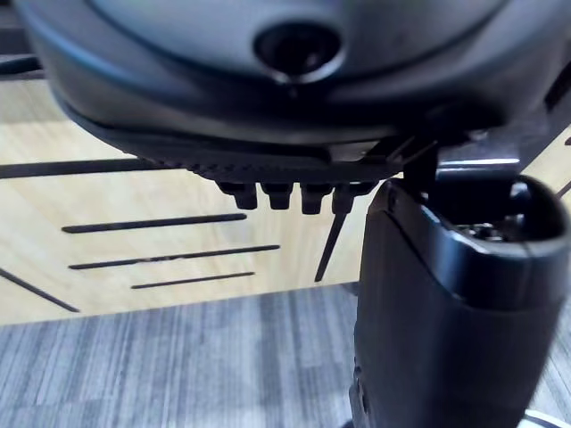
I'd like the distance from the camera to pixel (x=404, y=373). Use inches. 2.4 in
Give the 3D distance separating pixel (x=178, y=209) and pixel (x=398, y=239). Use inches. 12.7 in
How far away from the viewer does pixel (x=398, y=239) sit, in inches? 2.4 in
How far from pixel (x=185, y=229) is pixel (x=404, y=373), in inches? 14.6 in
